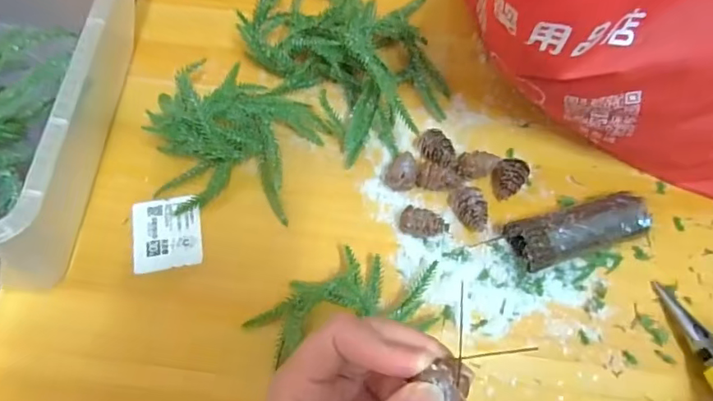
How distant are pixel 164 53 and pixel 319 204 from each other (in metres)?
0.235

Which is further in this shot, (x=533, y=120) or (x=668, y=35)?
(x=533, y=120)

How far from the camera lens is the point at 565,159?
0.450m

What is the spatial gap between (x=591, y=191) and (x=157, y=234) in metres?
0.344

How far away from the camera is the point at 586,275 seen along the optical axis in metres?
0.394

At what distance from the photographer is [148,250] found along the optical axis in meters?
0.390

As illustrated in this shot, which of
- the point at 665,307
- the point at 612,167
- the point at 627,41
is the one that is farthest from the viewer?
the point at 612,167

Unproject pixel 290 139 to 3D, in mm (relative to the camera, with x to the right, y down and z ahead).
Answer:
(-54, -50, 436)

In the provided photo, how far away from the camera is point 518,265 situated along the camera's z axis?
0.390 meters

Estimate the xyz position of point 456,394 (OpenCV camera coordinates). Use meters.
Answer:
(0.037, 0.072, 0.198)

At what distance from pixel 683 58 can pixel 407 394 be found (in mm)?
299

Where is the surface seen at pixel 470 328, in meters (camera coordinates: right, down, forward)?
(0.079, 0.089, 0.370)

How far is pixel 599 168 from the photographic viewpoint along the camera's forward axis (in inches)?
17.66

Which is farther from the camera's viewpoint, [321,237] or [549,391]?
[321,237]

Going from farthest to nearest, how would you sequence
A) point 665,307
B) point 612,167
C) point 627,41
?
point 612,167 → point 665,307 → point 627,41

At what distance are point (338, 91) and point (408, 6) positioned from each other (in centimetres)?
12.8

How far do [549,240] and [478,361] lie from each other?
0.099 meters

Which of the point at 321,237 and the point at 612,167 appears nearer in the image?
the point at 321,237

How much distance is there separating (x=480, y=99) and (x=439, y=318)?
0.691 ft

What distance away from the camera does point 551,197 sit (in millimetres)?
430

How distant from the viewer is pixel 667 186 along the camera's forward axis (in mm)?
440

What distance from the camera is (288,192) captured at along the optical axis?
413mm

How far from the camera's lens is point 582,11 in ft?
0.969
